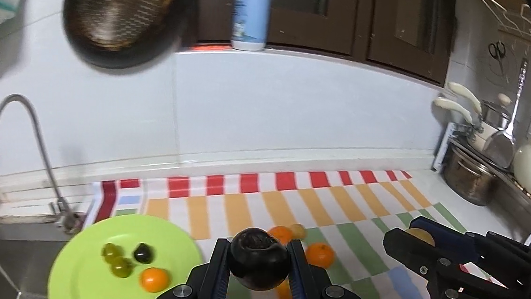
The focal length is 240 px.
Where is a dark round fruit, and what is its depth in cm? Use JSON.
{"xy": [257, 259], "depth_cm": 10.1}
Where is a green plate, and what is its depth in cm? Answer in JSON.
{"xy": [82, 282], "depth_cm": 24.0}
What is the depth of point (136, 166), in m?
0.415
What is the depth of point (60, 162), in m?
0.365
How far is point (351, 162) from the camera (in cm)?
52.3
